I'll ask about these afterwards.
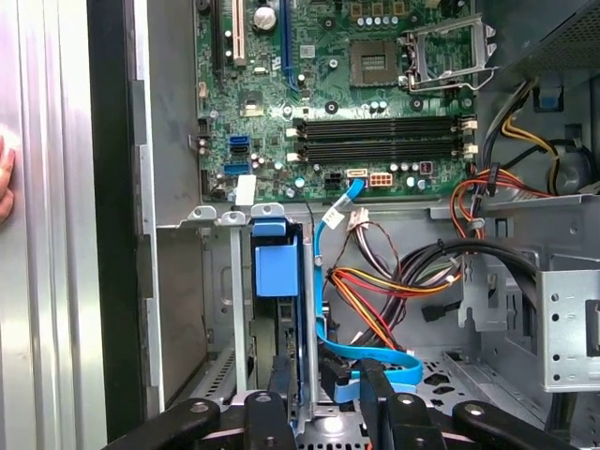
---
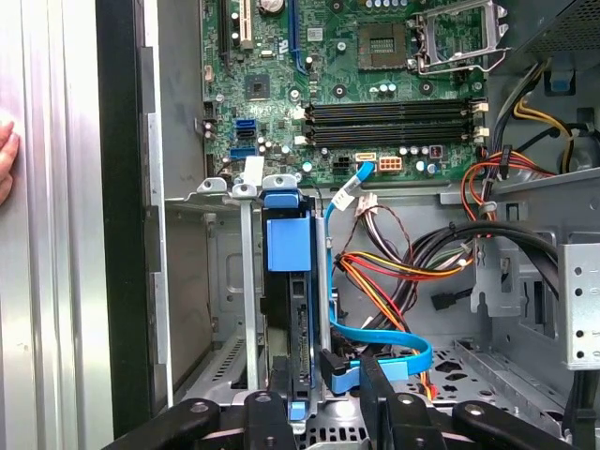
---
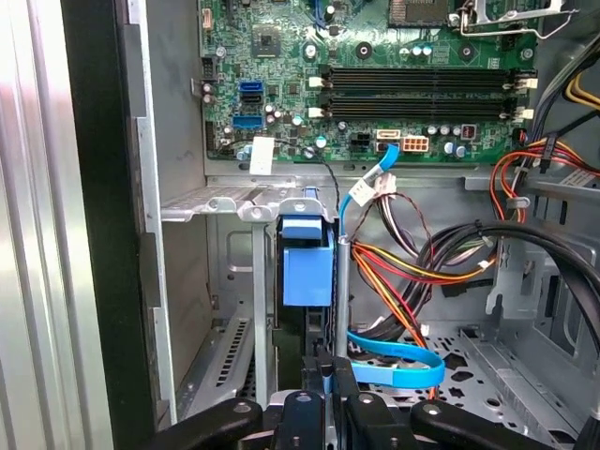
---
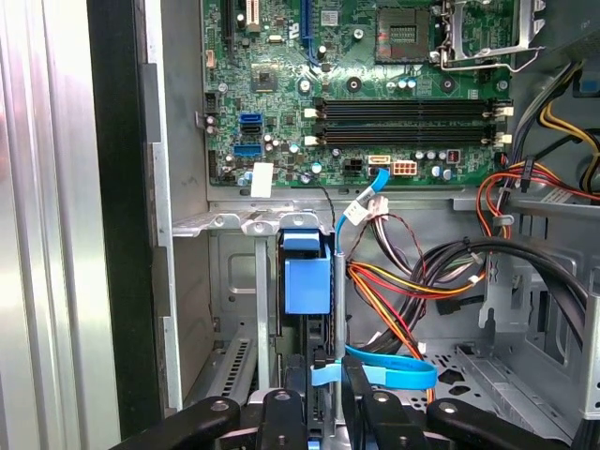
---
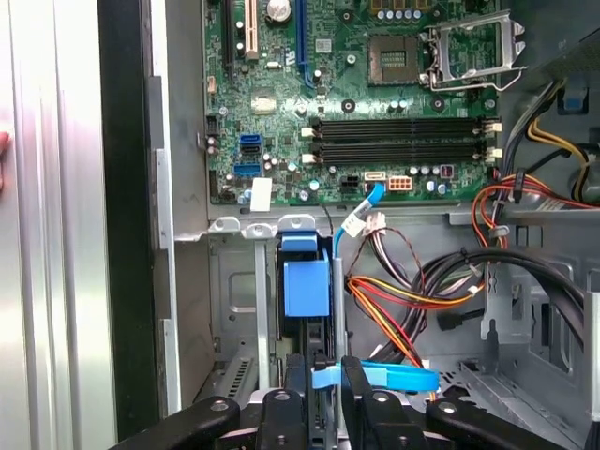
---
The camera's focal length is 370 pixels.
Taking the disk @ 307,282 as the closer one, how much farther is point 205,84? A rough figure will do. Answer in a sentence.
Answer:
Relative to the disk @ 307,282, point 205,84 is further back by 136 mm.
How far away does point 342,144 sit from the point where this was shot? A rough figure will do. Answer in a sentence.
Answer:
Point 342,144 appears at a camera distance of 307 mm.
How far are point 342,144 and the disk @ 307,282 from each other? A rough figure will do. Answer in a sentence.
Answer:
The segment joining point 342,144 and the disk @ 307,282 has a length of 165 mm.
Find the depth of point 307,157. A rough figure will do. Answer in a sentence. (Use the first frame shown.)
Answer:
From the lens, point 307,157 is about 323 mm away.
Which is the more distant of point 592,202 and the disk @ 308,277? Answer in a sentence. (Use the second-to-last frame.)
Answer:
Depth comparison of point 592,202 and the disk @ 308,277: the farther is point 592,202.
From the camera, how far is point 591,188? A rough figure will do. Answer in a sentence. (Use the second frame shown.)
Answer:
The distance from the camera to point 591,188 is 200 mm.
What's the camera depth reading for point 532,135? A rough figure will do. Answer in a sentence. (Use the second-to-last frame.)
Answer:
Point 532,135 has a depth from the camera of 310 mm.
